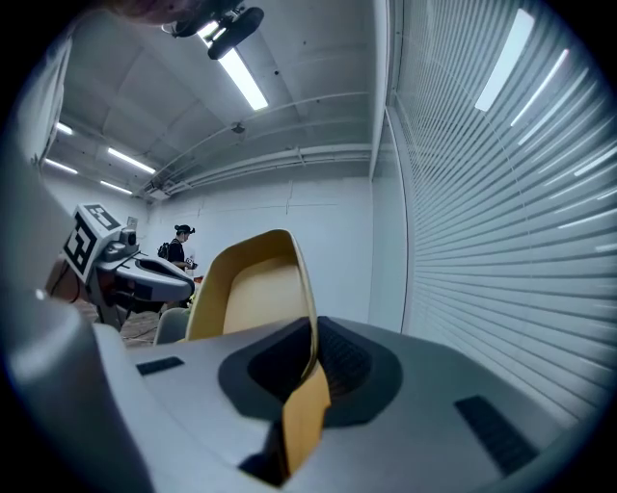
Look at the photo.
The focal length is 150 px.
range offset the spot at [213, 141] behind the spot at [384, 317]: 4.5 ft.
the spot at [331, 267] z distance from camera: 6.6 ft.
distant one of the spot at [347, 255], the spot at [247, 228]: The spot at [247, 228].
